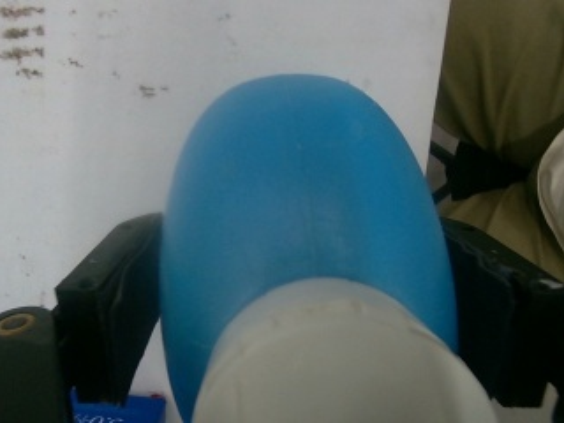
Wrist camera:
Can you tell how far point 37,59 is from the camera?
Measured from the camera, point 37,59 is 8.1 inches away.
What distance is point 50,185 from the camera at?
The depth of point 50,185 is 8.5 inches.
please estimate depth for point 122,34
The camera depth at point 122,34 is 8.2 inches.
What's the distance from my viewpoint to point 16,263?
As far as I can tell, point 16,263 is 8.7 inches from the camera.
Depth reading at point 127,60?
From the viewpoint of this photo, point 127,60 is 8.3 inches away.
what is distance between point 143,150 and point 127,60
The straight-line distance between point 143,150 and point 127,60 is 2.0 inches.
